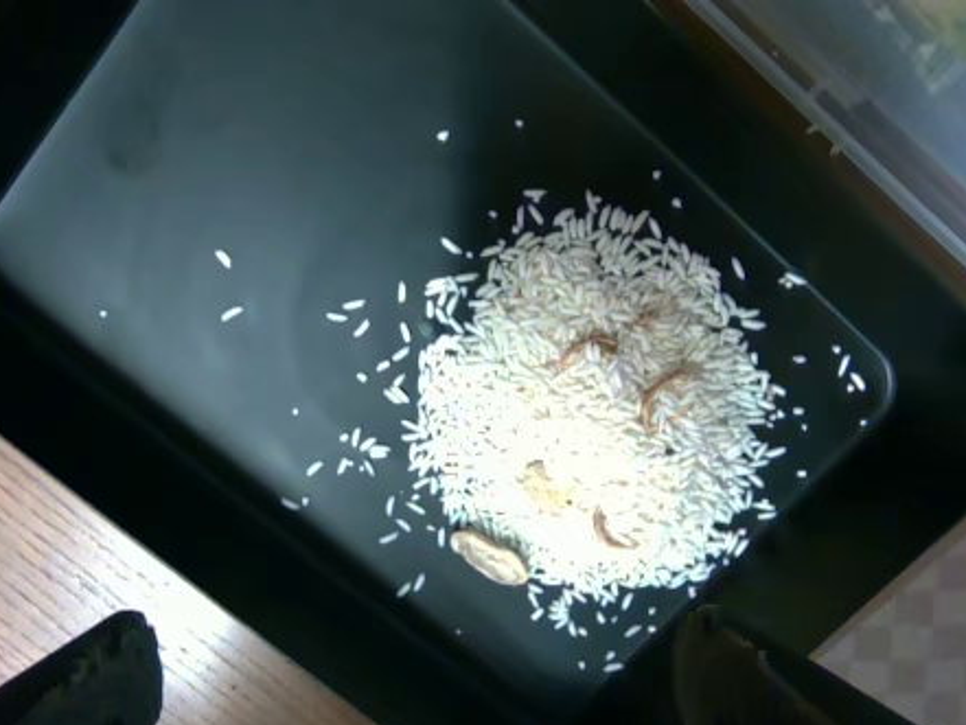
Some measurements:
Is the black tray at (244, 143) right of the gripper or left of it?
left
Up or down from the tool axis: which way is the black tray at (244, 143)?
up
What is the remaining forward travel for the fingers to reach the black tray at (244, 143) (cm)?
14.8
